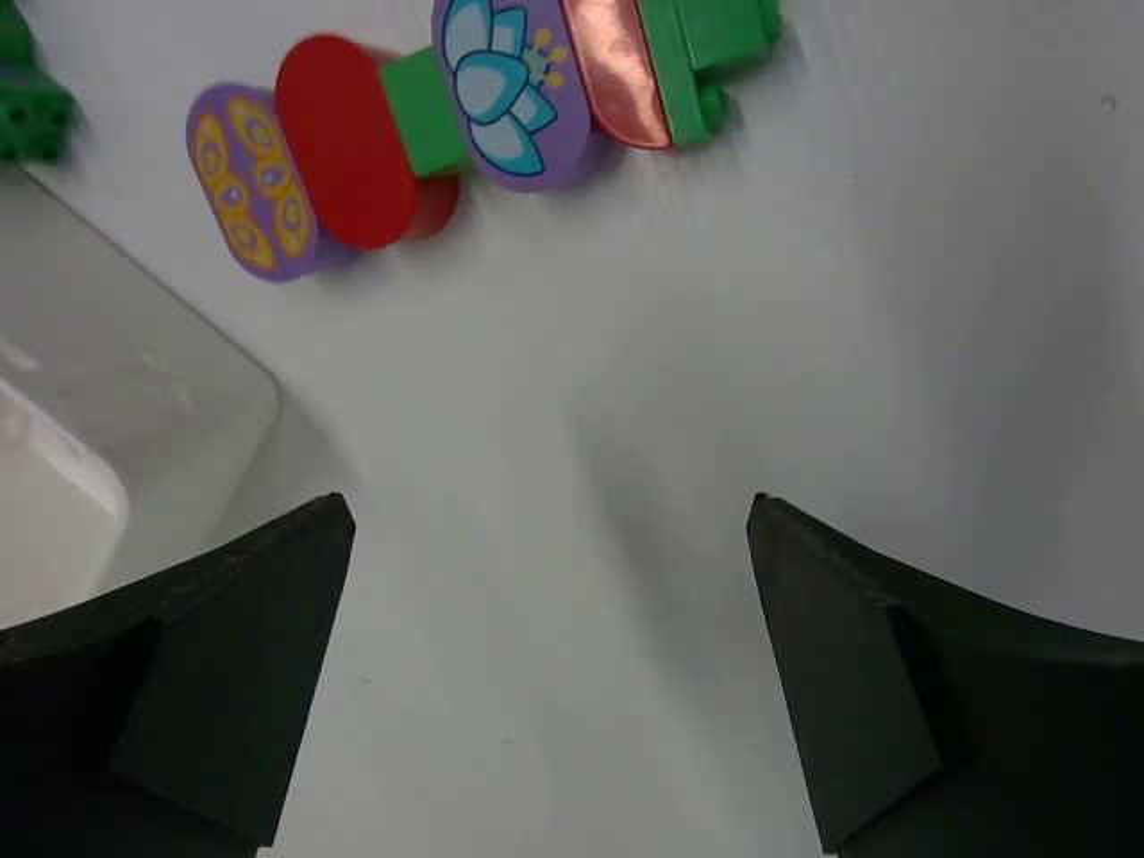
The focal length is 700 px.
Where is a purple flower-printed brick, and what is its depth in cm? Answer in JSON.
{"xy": [533, 138], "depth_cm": 19.6}
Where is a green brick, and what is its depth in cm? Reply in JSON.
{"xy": [422, 108], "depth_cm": 20.2}
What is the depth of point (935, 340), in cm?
21.5
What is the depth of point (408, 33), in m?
0.226
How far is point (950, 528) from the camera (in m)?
0.234
